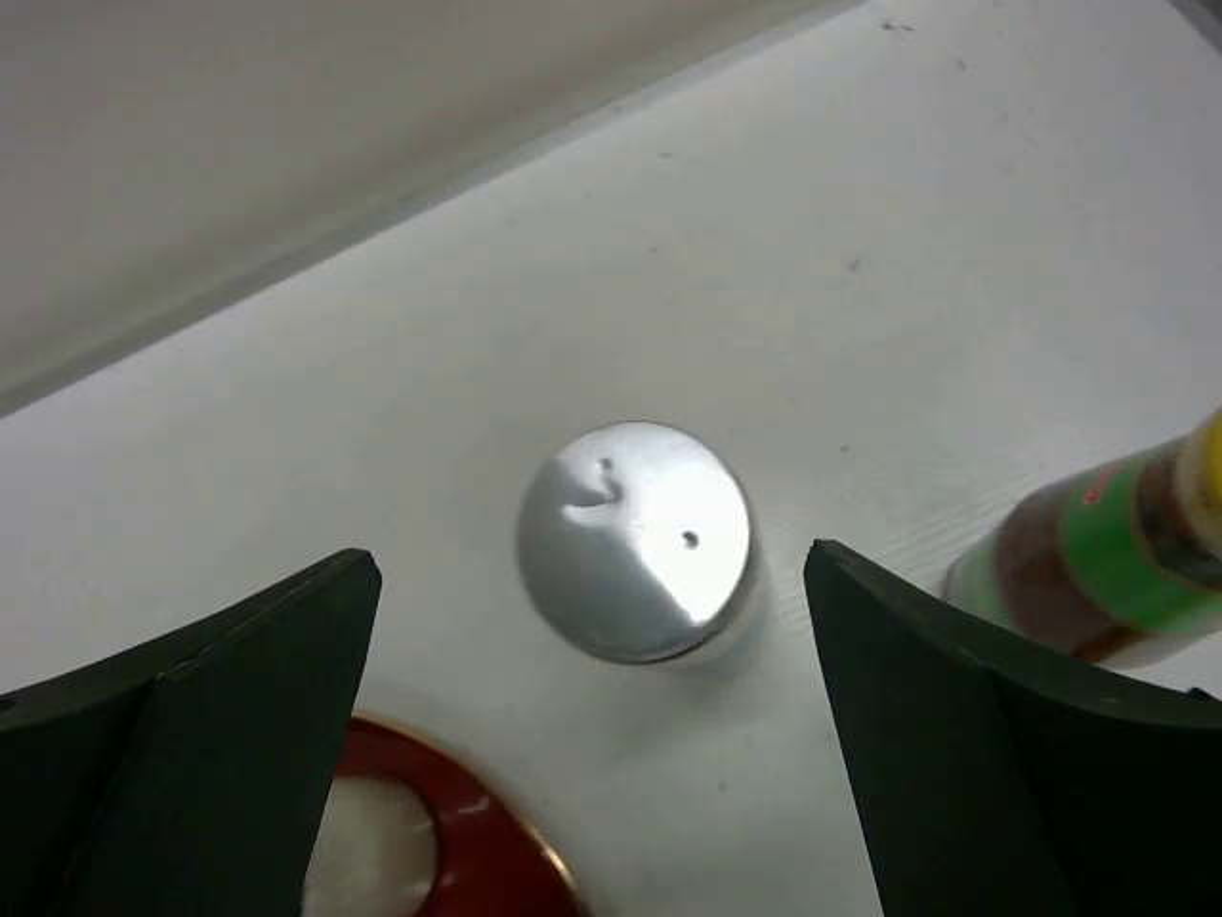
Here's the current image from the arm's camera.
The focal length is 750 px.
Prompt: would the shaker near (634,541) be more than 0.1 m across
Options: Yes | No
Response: No

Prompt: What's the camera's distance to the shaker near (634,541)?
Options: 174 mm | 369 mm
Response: 174 mm

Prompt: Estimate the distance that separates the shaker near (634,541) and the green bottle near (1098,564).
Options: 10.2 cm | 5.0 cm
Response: 10.2 cm

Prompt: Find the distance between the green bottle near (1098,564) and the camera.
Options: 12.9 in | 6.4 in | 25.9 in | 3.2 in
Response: 6.4 in

